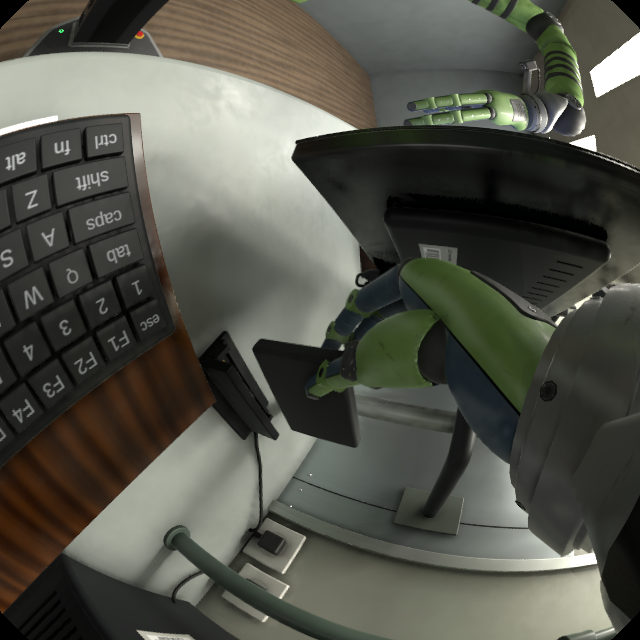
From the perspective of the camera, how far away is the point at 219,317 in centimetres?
27.7

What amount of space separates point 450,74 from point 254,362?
18.436ft

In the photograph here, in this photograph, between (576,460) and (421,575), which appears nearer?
(576,460)

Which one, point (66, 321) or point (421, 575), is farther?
point (421, 575)

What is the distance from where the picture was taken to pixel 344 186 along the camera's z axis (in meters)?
0.21

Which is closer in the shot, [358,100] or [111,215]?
[111,215]

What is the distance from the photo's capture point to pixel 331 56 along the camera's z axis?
2.12 m

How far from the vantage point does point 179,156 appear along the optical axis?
0.19m

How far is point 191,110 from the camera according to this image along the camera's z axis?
18.4 centimetres

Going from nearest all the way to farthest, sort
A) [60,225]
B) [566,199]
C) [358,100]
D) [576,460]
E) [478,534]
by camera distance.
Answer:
[576,460], [60,225], [566,199], [478,534], [358,100]

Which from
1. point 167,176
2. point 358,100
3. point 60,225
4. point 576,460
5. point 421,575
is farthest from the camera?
point 358,100

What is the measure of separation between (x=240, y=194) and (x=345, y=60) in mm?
4294

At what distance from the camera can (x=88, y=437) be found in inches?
3.70

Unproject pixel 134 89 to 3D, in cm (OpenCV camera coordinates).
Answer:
(-16.5, -20.5, 12.2)

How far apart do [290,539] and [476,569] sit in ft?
1.04

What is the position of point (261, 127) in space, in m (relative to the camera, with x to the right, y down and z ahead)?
(-0.079, -0.260, 0.280)

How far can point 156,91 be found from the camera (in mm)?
142

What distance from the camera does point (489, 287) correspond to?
0.07 meters

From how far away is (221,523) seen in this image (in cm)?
28.5

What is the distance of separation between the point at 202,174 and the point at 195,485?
1.163ft

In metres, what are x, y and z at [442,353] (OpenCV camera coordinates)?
(0.037, 0.010, 0.072)

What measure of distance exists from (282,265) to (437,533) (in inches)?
20.44

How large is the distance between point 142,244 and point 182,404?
0.11 metres
